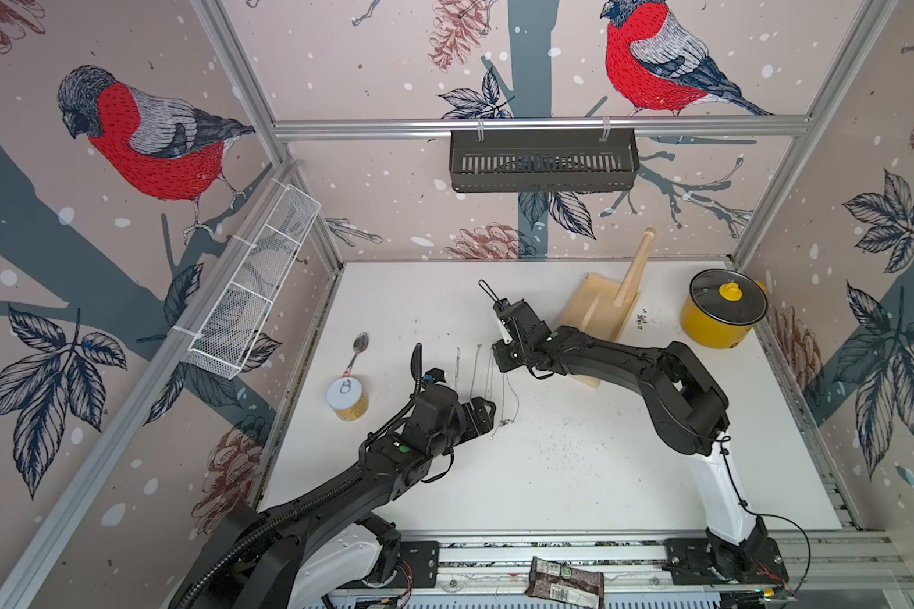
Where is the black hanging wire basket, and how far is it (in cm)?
(518, 160), 106.9 cm
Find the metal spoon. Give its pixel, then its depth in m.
(361, 342), 1.036 m
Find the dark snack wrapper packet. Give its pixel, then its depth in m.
(561, 581), 0.713 m
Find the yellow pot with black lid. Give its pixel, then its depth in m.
(722, 306), 0.971 m
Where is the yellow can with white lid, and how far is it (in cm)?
(345, 396), 90.7 cm
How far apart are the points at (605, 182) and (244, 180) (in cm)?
77.9
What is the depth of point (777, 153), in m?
1.009
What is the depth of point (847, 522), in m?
0.814
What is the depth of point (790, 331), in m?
1.032
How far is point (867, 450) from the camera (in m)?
0.809
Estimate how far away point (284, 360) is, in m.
1.027
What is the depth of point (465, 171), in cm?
94.5
